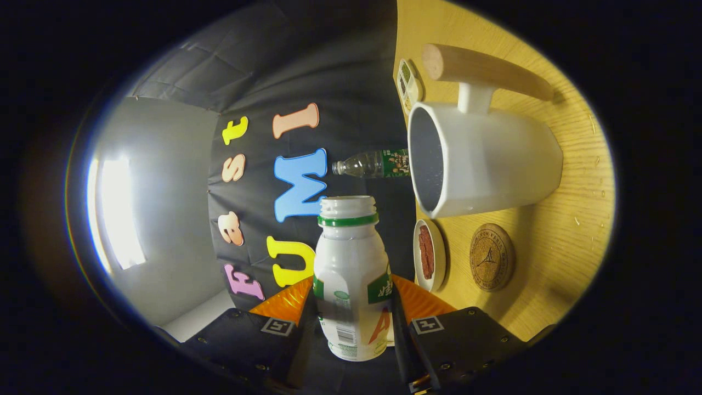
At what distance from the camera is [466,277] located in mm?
178

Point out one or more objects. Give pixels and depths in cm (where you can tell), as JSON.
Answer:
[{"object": "small white bottle", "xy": [351, 263], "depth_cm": 9.7}, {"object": "clear plastic bottle", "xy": [373, 163]}, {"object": "round cork coaster", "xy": [491, 257], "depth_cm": 12.7}, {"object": "white cup", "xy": [493, 158], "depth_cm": 5.8}, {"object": "wooden handle", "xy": [482, 69]}, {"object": "wooden table", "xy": [570, 230]}]

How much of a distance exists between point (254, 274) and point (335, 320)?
3.284ft

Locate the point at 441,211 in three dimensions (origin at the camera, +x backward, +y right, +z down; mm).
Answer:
(-72, 37, 3)

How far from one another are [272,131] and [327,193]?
1.661ft

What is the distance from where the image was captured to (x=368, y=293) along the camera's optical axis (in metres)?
0.096

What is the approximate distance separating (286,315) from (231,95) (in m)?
1.509

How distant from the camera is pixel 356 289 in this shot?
0.309 feet

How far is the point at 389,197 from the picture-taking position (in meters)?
0.683

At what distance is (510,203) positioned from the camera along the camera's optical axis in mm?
66

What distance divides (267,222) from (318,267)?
812 mm

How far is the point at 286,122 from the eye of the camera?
780 mm

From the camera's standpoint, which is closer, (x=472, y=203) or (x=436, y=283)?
(x=472, y=203)

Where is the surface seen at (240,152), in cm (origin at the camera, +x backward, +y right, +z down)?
(-85.0, -66.7, -34.7)

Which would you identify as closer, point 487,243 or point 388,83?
point 487,243

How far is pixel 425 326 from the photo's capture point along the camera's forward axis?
60 mm

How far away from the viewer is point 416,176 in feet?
0.383

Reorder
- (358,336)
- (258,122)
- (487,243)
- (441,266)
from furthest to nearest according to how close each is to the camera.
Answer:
(258,122)
(441,266)
(487,243)
(358,336)
